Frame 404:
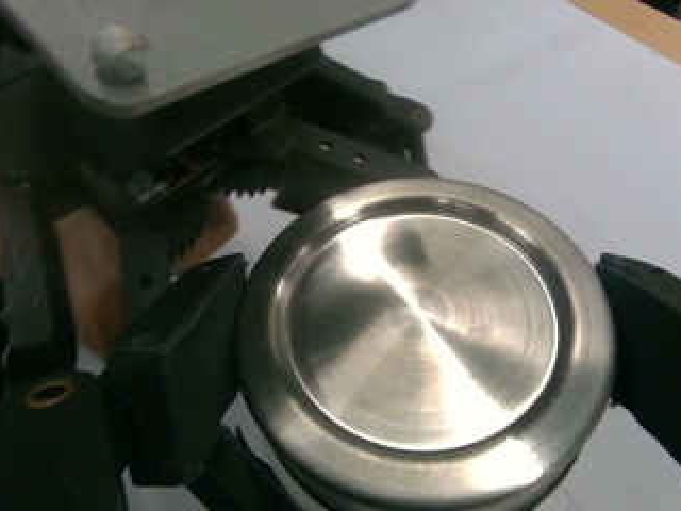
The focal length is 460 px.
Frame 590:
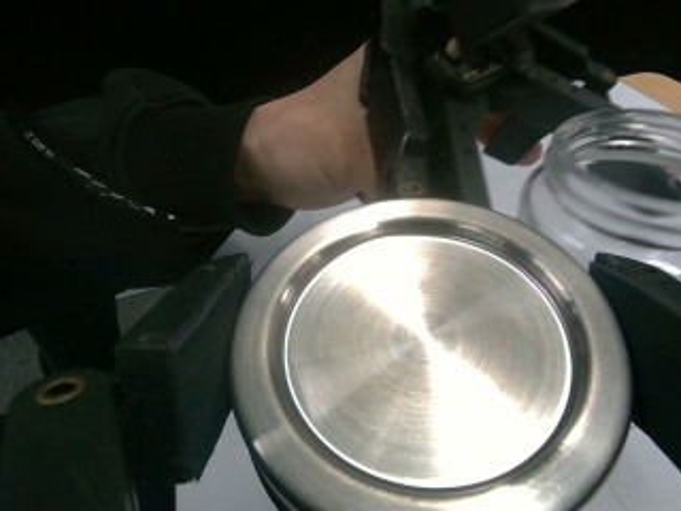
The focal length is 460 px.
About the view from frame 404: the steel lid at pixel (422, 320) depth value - 8.1 centimeters
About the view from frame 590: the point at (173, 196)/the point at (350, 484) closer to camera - the point at (350, 484)
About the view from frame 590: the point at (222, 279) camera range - 8.4 centimeters
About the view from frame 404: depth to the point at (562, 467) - 6.7 centimeters
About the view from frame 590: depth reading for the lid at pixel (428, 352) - 7.4 centimeters
